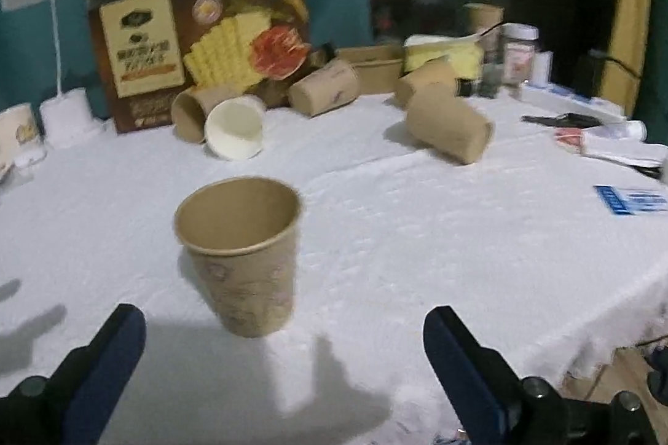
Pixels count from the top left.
The maximum extent of the brown paper cup is roughly 9.9 cm.
The estimated width of the brown paper cup is 6.1 cm.
Between the biscuit box and the white-clothed tabletop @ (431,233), the object deeper in the scene is the biscuit box.
The camera's distance to the brown paper cup comes out to 18.6 cm.
